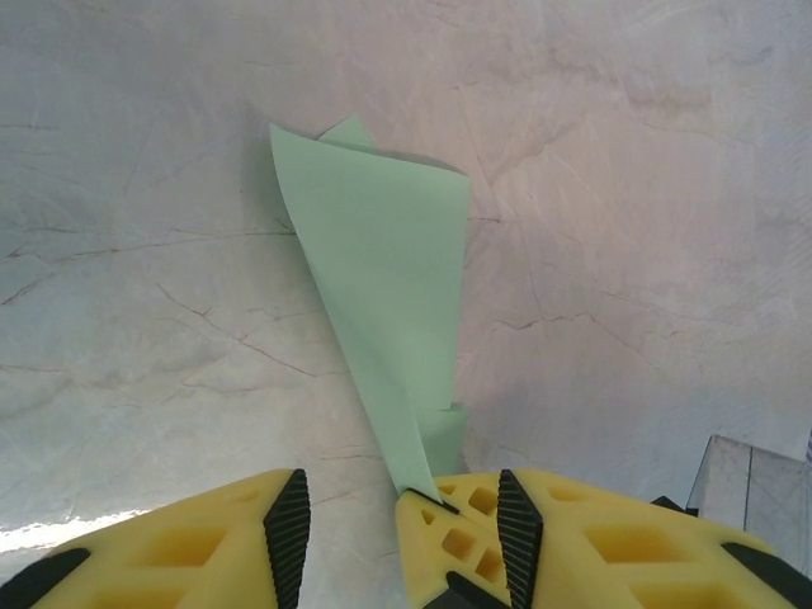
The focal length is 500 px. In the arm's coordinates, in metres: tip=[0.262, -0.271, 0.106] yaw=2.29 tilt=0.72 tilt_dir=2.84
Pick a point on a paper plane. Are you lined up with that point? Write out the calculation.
Paper plane: at (382, 292)
Going straight down, the gripper lands at: (240, 391)
Offset right in the image ≈ 0.057 m
Offset up in the image ≈ 0.030 m
Image right, in the arm's axes = (cos(yaw), sin(yaw)) = (cos(2.29), sin(2.29)) = (-0.659, 0.752)
Image up, in the arm's axes = (-sin(yaw), cos(yaw)) = (-0.752, -0.659)
Move = offset right * image right + offset up * image up = 0.057 * (-0.659, 0.752) + 0.030 * (-0.752, -0.659) = (-0.060, 0.023) m
Goal = tip + move = (0.262, -0.271) + (-0.060, 0.023) = (0.202, -0.248) m
Length of the move = sqrt((-0.060)^2 + 0.023^2) = 0.064 m
Lined up (within 0.02 m)? 0.064 >= 0.02, so no
